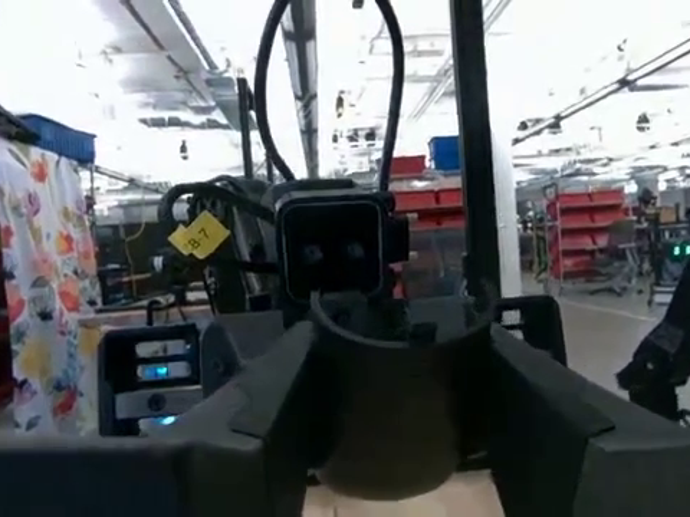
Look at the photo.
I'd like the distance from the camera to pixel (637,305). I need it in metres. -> 4.871 m
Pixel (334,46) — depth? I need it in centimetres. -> 410.1 cm
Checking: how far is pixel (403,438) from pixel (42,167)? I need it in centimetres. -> 335.4 cm
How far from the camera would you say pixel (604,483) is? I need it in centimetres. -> 5.9 cm
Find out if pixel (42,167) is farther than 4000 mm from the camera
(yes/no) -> no
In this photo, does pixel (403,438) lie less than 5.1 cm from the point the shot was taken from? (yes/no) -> no
